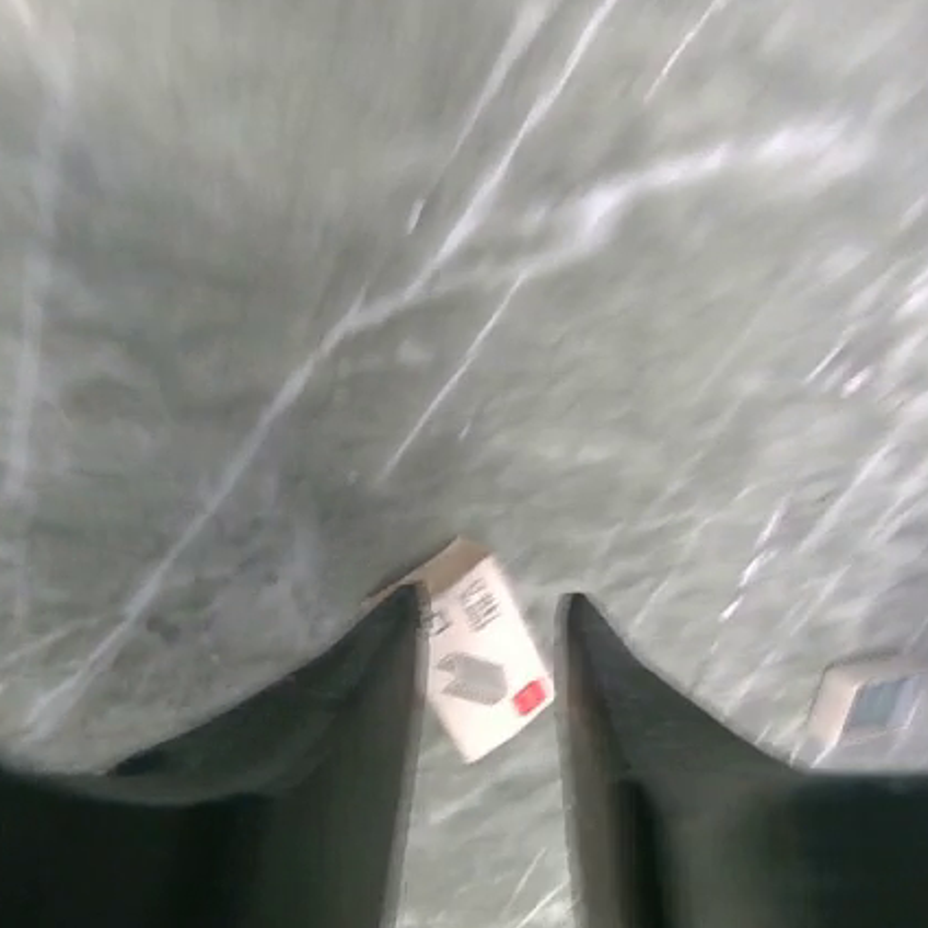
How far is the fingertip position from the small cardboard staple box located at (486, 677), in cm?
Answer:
7.2 cm
